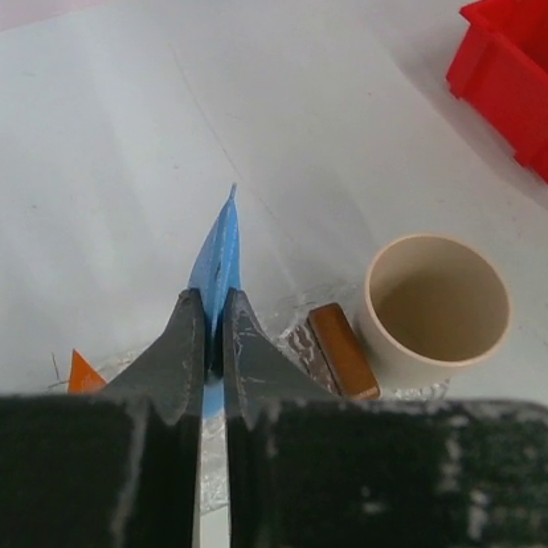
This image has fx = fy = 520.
Prompt: How wide should I open the fingers to get around the cup?
Response: It's about 8 centimetres across.

Prompt: Estimate how far from the lens the cup is.
Response: 33 centimetres.

